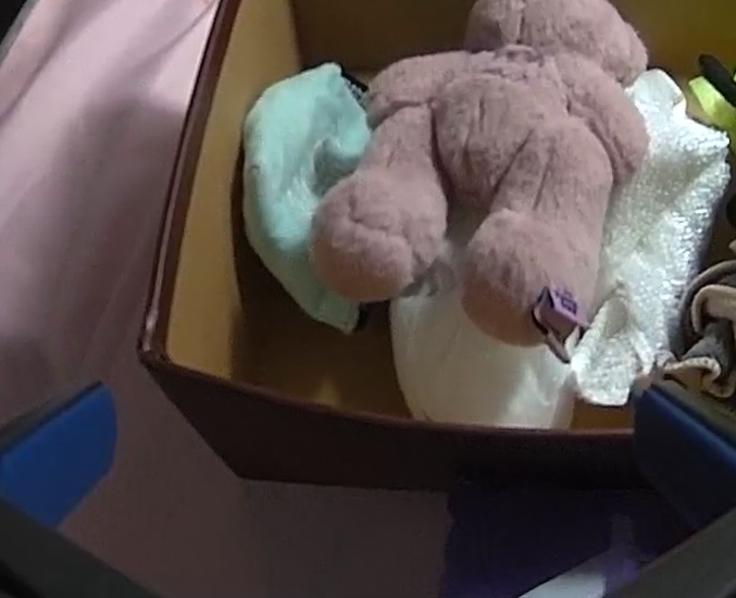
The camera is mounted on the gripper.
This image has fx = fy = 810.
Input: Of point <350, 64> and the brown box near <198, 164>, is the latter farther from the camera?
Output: no
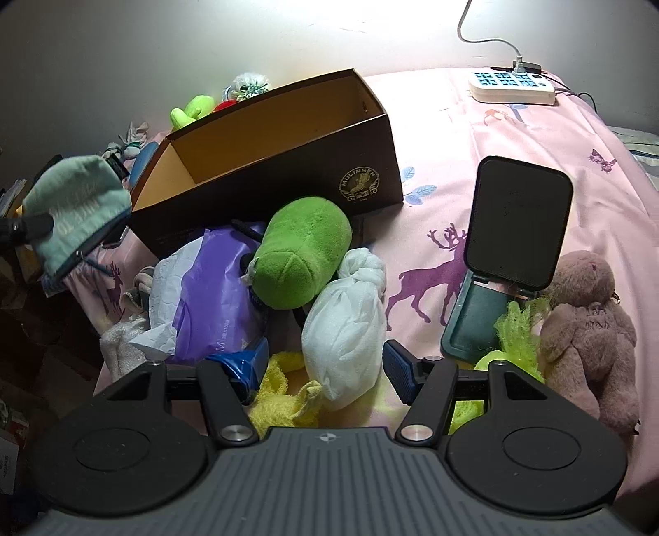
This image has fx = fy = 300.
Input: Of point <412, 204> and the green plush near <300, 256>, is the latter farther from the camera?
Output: no
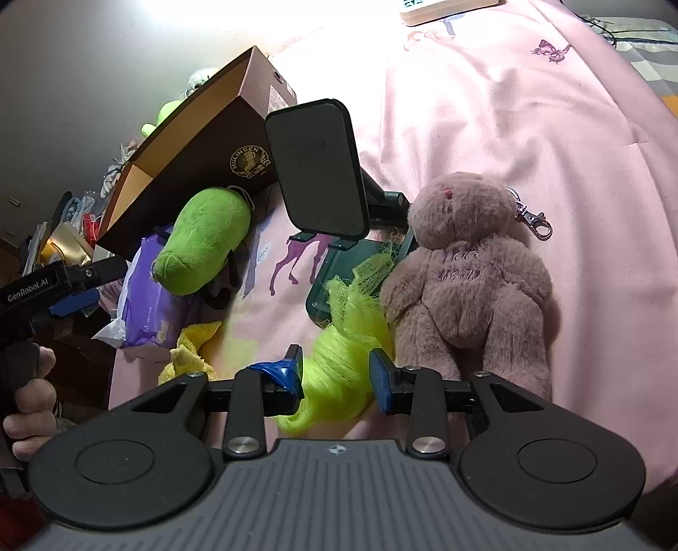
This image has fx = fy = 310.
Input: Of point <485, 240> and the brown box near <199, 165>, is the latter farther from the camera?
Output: yes
